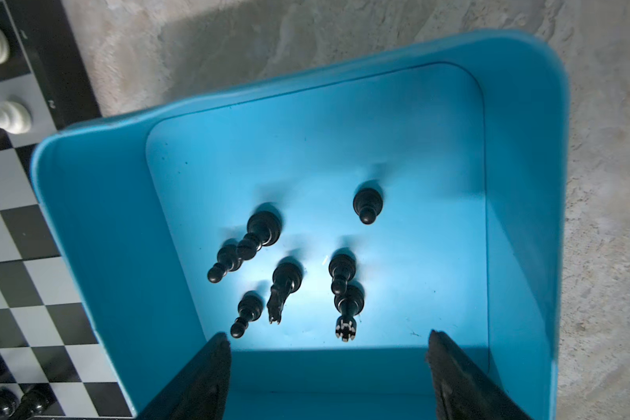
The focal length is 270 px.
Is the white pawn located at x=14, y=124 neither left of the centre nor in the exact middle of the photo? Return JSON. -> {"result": "no"}
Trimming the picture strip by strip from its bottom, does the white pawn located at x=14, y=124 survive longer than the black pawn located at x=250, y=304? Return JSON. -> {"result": "yes"}
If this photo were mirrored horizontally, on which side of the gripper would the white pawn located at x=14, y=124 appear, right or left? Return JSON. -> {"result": "right"}
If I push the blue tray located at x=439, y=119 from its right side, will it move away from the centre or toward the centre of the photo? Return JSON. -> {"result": "toward the centre"}
